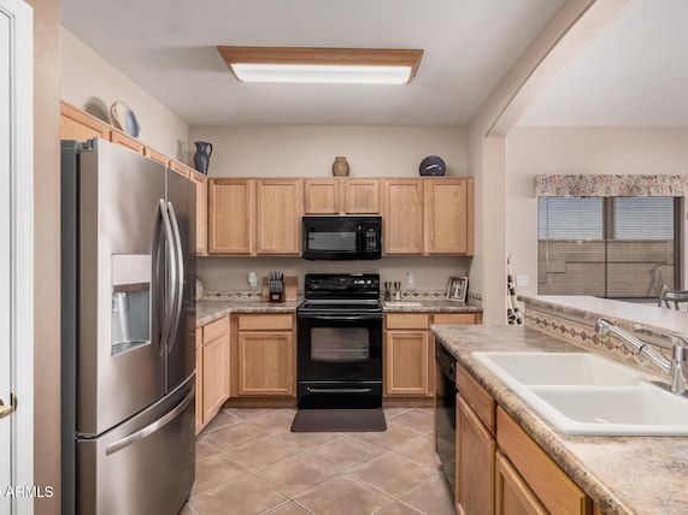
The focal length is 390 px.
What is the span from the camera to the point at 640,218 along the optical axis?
14.1ft

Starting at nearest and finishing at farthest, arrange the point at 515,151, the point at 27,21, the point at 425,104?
1. the point at 27,21
2. the point at 425,104
3. the point at 515,151

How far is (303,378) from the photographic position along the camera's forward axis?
349 centimetres

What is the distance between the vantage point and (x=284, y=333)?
3.55 m

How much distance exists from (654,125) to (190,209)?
15.8 ft

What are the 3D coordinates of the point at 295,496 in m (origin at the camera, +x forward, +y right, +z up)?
(2.23, -0.27, -1.36)

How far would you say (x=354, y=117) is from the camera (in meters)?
3.88

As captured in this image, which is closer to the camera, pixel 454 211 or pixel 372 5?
pixel 372 5

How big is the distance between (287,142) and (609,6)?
119 inches

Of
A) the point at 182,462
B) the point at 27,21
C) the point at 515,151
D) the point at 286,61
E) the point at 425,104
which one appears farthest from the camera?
the point at 515,151

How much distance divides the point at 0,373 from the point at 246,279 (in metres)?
3.08

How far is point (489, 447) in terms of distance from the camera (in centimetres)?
140

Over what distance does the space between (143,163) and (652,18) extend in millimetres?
2925

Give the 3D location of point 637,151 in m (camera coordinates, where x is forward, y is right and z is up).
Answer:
(4.20, 3.23, 1.17)

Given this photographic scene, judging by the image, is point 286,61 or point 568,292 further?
point 568,292

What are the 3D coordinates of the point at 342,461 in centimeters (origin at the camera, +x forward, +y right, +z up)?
(261, -1, -136)

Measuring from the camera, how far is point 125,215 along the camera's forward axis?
1.56 metres

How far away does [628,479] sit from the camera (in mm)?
753

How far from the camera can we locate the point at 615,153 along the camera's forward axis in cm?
421

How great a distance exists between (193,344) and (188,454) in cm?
59

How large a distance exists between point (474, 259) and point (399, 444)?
1905mm

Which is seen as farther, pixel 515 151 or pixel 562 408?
pixel 515 151

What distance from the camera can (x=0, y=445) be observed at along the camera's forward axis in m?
1.16
